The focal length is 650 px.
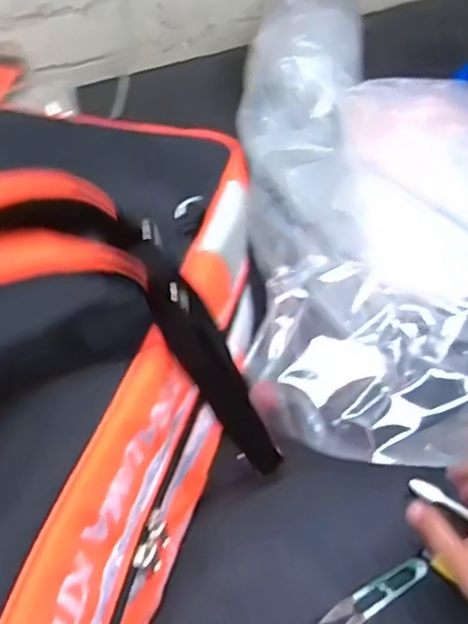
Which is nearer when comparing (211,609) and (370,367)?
(211,609)

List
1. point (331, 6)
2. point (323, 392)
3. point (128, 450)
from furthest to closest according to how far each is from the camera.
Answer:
1. point (331, 6)
2. point (323, 392)
3. point (128, 450)

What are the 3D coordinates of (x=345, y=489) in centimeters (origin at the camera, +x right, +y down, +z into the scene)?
(10.5, 16.7, 59.9)

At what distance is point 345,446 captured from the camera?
0.61 m

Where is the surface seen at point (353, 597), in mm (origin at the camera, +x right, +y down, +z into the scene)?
(103, 244, 544)

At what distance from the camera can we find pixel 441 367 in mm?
654

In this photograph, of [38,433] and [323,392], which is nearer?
[38,433]

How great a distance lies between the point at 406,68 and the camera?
4.769 feet

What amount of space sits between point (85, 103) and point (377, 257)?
61.1cm

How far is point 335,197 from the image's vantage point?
80.2 centimetres

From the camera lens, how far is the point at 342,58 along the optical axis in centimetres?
107.4

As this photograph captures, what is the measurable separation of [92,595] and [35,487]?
0.10m

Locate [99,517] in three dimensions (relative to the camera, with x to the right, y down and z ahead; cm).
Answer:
(-8.1, 12.6, 40.3)

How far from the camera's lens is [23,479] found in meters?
0.47

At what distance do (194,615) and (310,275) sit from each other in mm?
420

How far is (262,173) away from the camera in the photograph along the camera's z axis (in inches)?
34.39

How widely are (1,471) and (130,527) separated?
0.10 m

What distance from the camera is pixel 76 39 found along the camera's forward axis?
44.75 inches

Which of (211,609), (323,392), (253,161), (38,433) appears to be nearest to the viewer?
(38,433)

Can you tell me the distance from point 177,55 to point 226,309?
2.624 ft

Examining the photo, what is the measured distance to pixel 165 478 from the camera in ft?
1.64

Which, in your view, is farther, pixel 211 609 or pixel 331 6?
pixel 331 6

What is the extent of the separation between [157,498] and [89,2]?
0.91 metres
